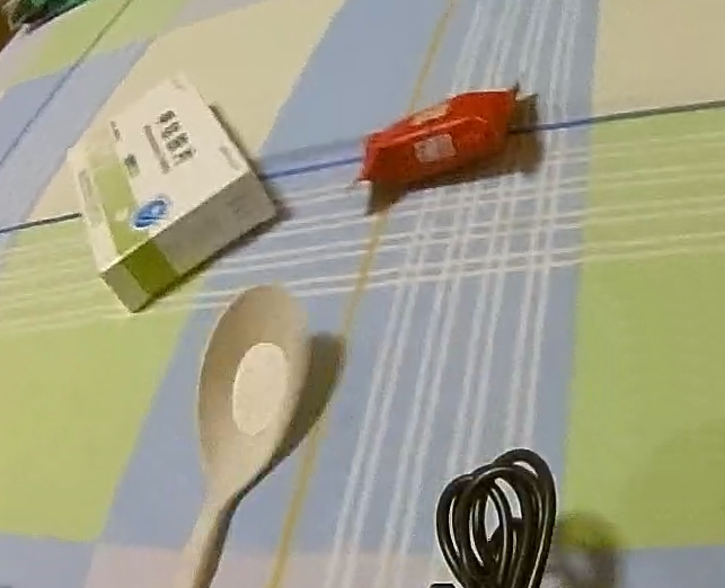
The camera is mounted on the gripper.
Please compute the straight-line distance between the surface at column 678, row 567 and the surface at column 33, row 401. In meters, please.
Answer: about 0.251 meters
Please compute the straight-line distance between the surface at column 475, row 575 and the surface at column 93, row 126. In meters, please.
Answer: about 0.408 meters
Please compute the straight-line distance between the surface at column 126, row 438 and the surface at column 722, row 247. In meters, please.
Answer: about 0.204 meters
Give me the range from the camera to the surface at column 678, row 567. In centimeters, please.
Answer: about 17.5 centimeters
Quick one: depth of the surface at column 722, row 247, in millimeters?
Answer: about 236 millimeters
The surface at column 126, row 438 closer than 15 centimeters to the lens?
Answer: nope
